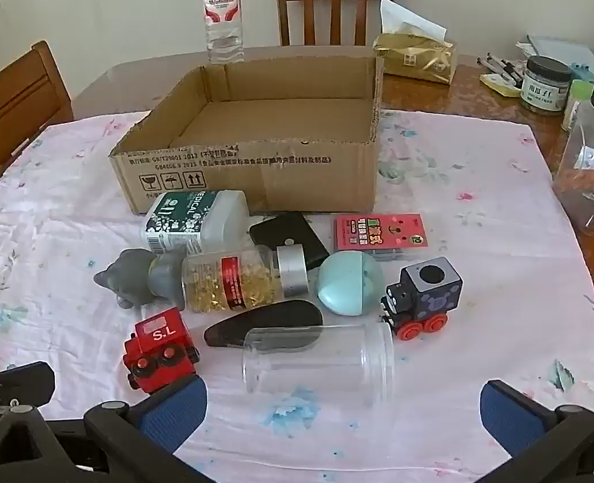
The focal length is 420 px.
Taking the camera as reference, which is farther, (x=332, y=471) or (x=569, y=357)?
(x=569, y=357)

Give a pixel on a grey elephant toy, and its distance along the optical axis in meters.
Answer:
(136, 279), 0.313 meters

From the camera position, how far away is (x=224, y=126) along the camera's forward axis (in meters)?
0.525

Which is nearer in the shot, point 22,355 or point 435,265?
point 435,265

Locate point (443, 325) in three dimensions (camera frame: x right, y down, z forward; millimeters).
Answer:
(106, 60, 292)

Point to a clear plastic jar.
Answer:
(319,365)

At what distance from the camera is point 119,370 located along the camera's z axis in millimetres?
293

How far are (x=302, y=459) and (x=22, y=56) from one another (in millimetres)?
834

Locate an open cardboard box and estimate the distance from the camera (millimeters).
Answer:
(251, 170), 368 millimeters

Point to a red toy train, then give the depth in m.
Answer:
(159,348), 0.275 m

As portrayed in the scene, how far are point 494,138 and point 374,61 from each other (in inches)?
7.24

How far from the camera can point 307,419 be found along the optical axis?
256mm

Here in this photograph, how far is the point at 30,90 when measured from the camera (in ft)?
2.195

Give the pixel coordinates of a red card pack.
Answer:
(378, 230)

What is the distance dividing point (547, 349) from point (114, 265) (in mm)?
341

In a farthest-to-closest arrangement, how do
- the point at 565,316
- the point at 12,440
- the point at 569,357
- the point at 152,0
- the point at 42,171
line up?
the point at 152,0, the point at 42,171, the point at 565,316, the point at 569,357, the point at 12,440

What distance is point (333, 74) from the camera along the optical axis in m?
0.537

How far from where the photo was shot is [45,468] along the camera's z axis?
56 mm

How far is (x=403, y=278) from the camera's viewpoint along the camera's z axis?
0.283m

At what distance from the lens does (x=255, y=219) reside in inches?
15.76

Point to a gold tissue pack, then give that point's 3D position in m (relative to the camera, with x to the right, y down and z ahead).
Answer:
[415,56], at (0.178, -0.294, 0.608)

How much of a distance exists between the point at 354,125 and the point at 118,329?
344 millimetres

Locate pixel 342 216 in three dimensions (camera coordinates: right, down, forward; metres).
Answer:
(0.041, -0.024, 0.393)
